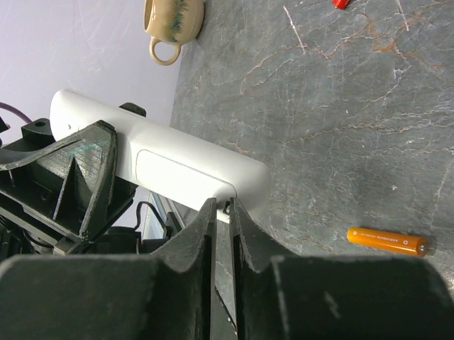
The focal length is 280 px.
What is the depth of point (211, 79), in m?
0.42
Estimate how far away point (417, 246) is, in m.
0.14
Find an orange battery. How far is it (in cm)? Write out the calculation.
Pixel: (401, 244)
Edge pixels: (347, 233), (426, 247)
Size in pixels = √((426 - 347)² + (247 - 233)²) = 80 px
True size ≈ 4.3 cm
Depth = focal length × true size / size in pixels = 280 × 4.3 / 80 = 15.1 cm
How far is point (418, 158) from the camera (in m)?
0.15
